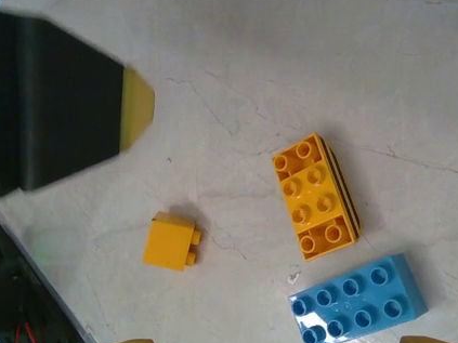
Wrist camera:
Q1. To slide the yellow-orange brick near column 316, row 197 toward the centre of the photo, which side of it should you push on, left or right?
A1. Right

Q2. If you read the photo like a line of English text, does the yellow-orange brick near column 316, row 197 come after or before the middle?
A2. After

Q3. If a level laser beam moves downward across the image from its top, which of the blue brick near column 357, row 302 or the yellow-orange brick near column 316, row 197 does it cross first?
A3. The yellow-orange brick

